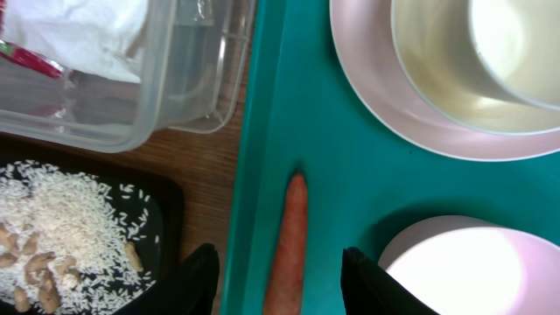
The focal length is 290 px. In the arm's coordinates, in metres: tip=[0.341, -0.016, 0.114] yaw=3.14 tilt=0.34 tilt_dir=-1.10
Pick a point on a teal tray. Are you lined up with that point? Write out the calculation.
Teal tray: at (383, 185)
Going straight down, the gripper lands at: (303, 182)
Error right in the picture ≈ 0.056 m
Error up in the picture ≈ -0.001 m
Picture right, in the arm's axes = (cos(yaw), sin(yaw)) = (cos(3.14), sin(3.14)) = (-1.000, 0.002)
Picture up, in the arm's axes = (-sin(yaw), cos(yaw)) = (-0.002, -1.000)
Move = error right * picture right + error up * picture up = 0.056 * (-1.000, 0.002) + (-0.001) * (-0.002, -1.000) = (-0.056, 0.001) m
New position = tip + move = (0.341, -0.016) + (-0.056, 0.001) = (0.285, -0.015) m
Length of the move = sqrt((-0.056)^2 + 0.001^2) = 0.056 m
Lined up (within 0.02 m)? 0.056 >= 0.02, so no
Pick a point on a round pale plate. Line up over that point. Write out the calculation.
Round pale plate: at (360, 17)
Going straight down, the gripper lands at: (303, 182)
Error right in the picture ≈ 0.034 m
Error up in the picture ≈ 0.107 m
Picture right, in the arm's axes = (cos(yaw), sin(yaw)) = (cos(3.14), sin(3.14)) = (-1.000, 0.002)
Picture up, in the arm's axes = (-sin(yaw), cos(yaw)) = (-0.002, -1.000)
Move = error right * picture right + error up * picture up = 0.034 * (-1.000, 0.002) + 0.107 * (-0.002, -1.000) = (-0.034, -0.107) m
New position = tip + move = (0.341, -0.016) + (-0.034, -0.107) = (0.307, -0.123) m
Length of the move = sqrt((-0.034)^2 + (-0.107)^2) = 0.112 m
Already lined up (within 0.02 m)? 0.112 >= 0.02, so no
